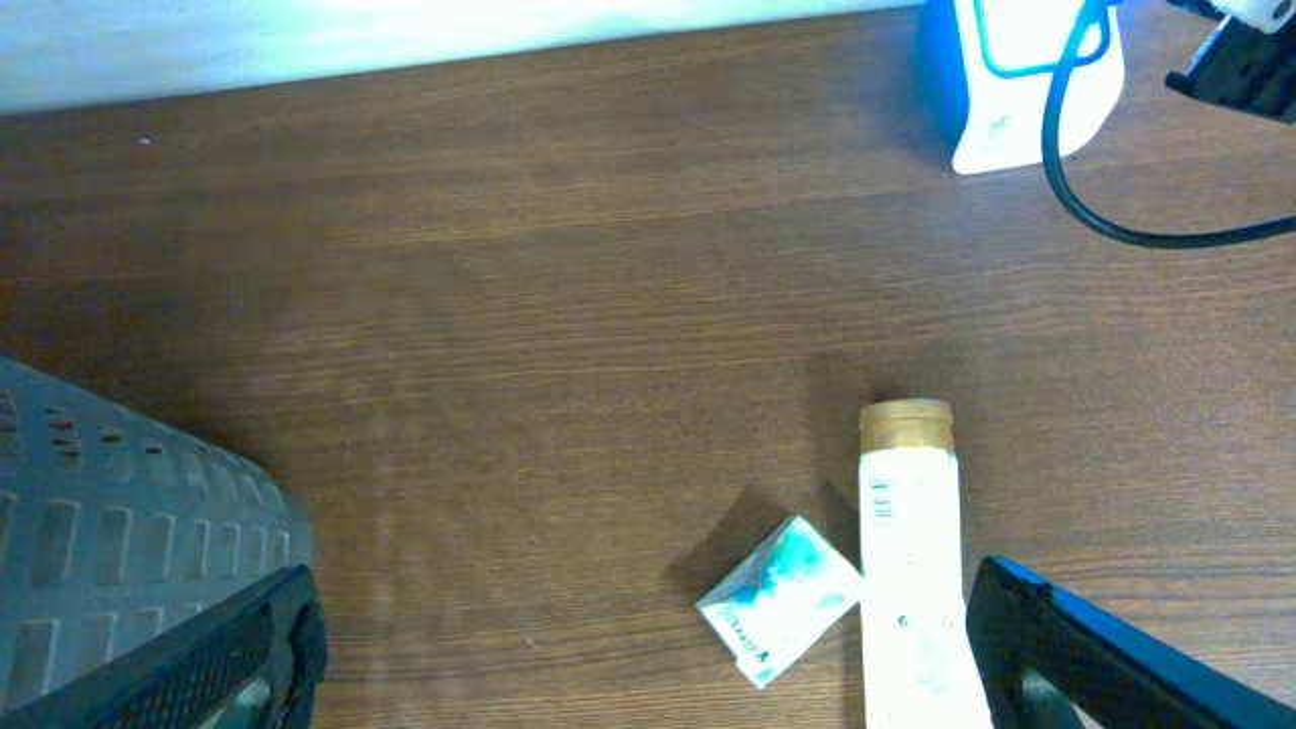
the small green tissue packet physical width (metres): 0.051
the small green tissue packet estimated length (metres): 0.073
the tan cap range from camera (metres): 0.353
